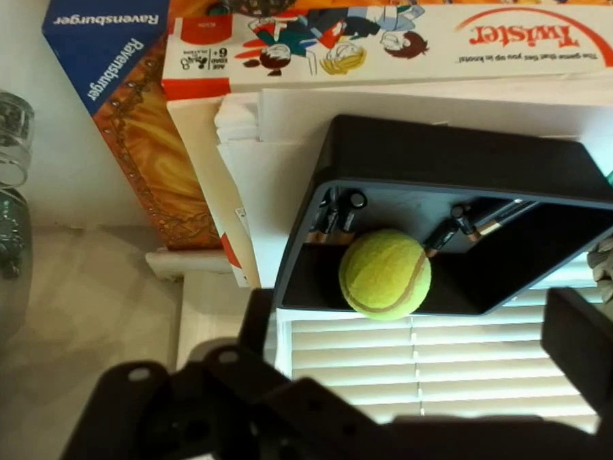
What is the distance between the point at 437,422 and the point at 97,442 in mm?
63

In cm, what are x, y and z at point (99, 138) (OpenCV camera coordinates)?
(-18.1, -8.0, 44.5)

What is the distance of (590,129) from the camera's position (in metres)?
0.27

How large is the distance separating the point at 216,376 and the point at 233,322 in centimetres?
40.0

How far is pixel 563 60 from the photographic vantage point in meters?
0.26

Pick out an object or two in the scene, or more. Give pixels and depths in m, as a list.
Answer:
- black tray (458, 153): 0.247 m
- Twister box (412, 44): 0.264 m
- green ball (386, 275): 0.323 m

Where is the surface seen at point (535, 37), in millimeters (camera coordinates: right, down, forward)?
(123, -103, 266)

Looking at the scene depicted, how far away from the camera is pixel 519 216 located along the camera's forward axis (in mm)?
335

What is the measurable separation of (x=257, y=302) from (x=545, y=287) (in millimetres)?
483

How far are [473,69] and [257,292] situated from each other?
17.9cm

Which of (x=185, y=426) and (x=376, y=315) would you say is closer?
(x=185, y=426)

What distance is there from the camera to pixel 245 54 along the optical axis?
263mm

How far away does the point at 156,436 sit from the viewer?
103mm

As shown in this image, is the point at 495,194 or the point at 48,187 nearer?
the point at 495,194

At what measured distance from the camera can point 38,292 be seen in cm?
53.6

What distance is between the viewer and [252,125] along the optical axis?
10.37 inches

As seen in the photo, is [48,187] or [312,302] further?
[48,187]

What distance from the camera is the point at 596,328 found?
12.8 centimetres
